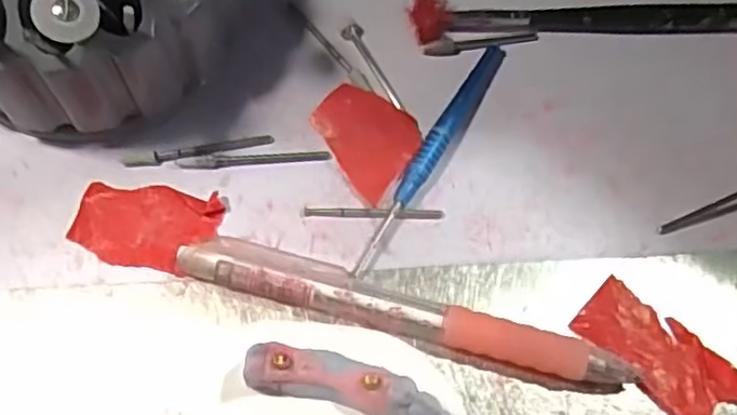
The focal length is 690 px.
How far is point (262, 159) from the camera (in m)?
0.222
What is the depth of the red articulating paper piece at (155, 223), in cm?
21.5
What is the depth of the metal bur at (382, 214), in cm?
21.9
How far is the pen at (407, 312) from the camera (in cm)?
20.3
